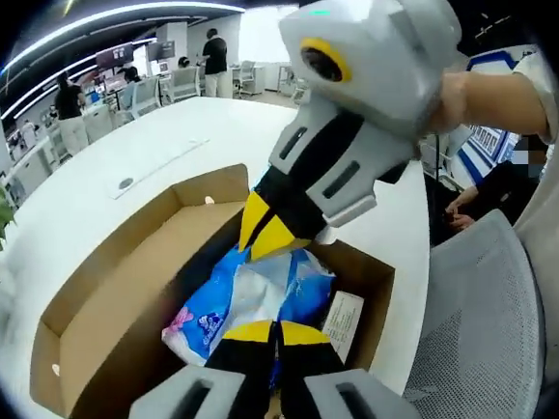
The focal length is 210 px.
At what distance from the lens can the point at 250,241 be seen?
0.143 metres

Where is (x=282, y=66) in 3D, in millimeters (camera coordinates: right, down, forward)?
(69, -3185, 3686)

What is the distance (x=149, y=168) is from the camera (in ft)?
1.311

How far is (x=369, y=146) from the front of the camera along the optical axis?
99 mm

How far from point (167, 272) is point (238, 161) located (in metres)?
0.327

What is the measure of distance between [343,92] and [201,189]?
0.212 m

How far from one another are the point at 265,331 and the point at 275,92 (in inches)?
193.15

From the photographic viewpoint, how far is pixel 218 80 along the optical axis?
2.813 m

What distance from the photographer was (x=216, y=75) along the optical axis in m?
2.676

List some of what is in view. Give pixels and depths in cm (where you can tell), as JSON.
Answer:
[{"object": "open cardboard shoe box", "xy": [114, 293], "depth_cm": 14.1}, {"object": "soft blue tissue pack", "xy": [254, 293], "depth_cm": 12.7}, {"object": "grey mesh chair", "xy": [481, 332]}, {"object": "long white carton", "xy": [344, 318], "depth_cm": 14.2}]

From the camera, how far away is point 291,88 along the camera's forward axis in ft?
12.717

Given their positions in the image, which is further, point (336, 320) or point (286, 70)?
point (286, 70)

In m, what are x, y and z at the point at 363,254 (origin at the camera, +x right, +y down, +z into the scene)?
(0.072, 0.037, 0.161)

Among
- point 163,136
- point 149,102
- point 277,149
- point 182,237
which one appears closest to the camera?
point 277,149

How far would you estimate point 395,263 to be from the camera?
0.863 feet

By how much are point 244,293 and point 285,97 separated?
14.834 ft

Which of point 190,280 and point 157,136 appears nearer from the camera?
point 190,280

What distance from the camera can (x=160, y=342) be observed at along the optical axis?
0.404 ft
